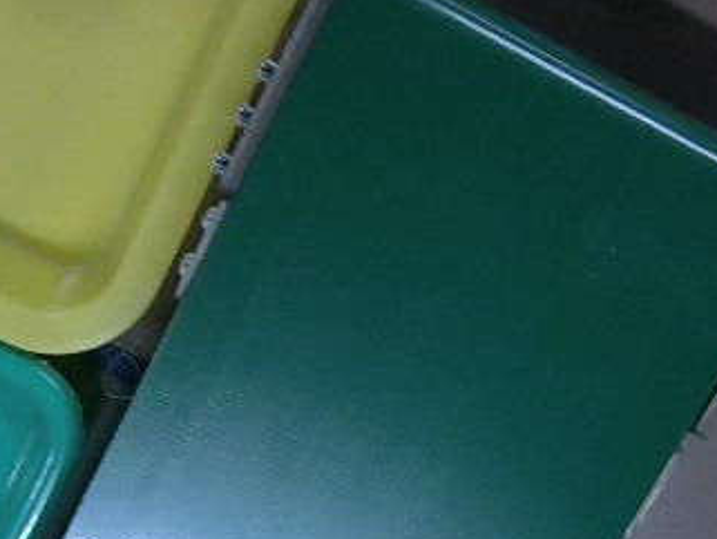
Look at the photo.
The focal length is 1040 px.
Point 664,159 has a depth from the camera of 29 cm.
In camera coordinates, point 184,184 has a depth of 33 cm.
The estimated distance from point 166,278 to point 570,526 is 16 cm.
